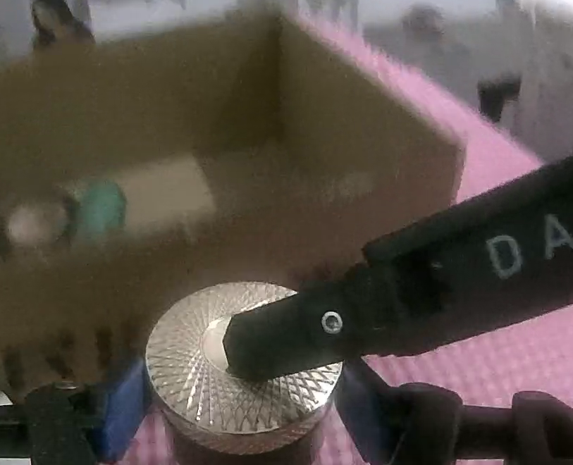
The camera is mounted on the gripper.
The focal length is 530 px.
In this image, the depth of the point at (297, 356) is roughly 10.6 cm.
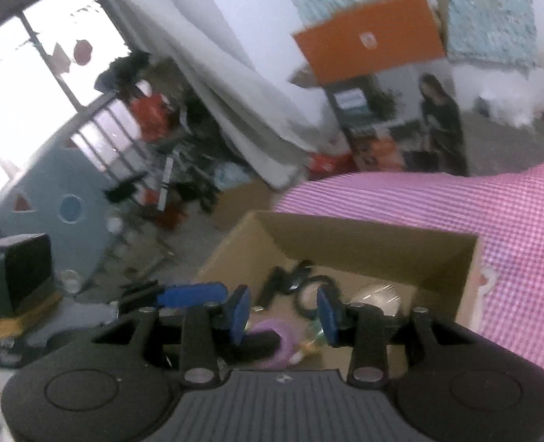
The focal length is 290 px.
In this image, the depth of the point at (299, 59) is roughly 131.4 cm.
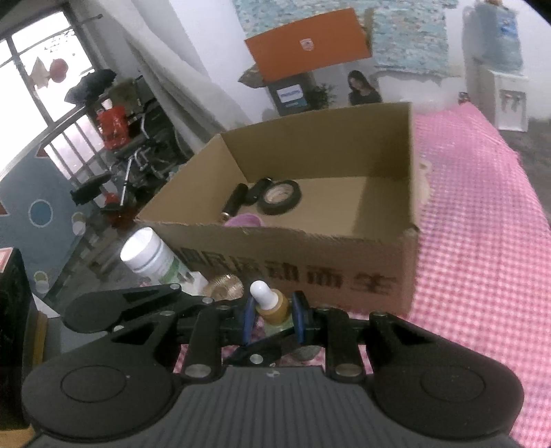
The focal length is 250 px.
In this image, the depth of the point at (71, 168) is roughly 160.4 cm.
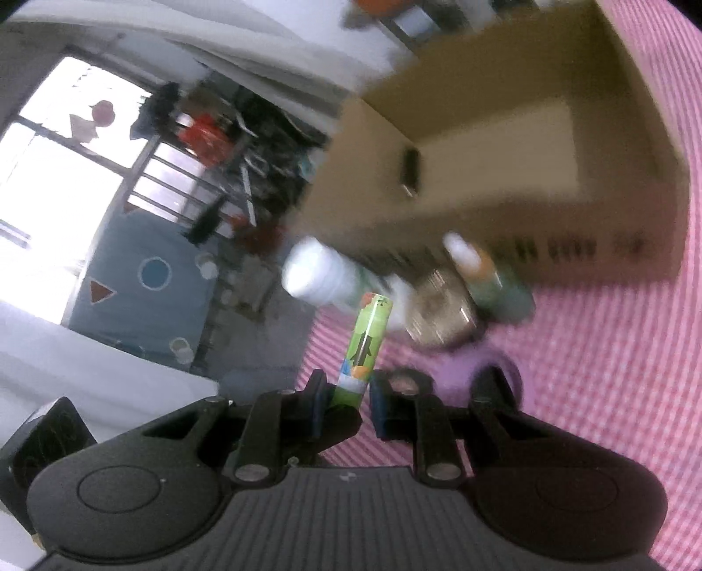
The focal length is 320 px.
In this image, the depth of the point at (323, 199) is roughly 34.1 cm.
